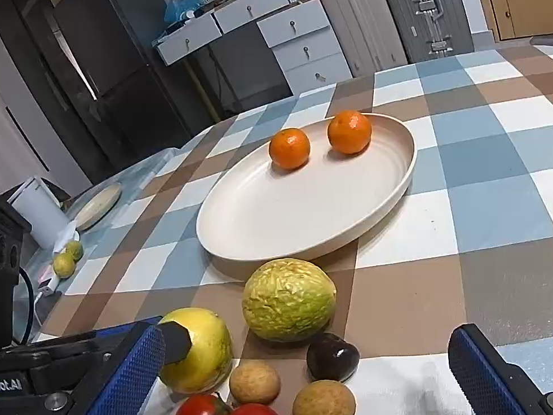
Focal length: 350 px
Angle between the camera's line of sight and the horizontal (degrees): 30
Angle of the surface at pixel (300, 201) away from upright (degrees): 88
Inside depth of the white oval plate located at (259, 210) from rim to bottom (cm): 2.3
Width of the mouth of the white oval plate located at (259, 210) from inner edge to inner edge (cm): 18.6
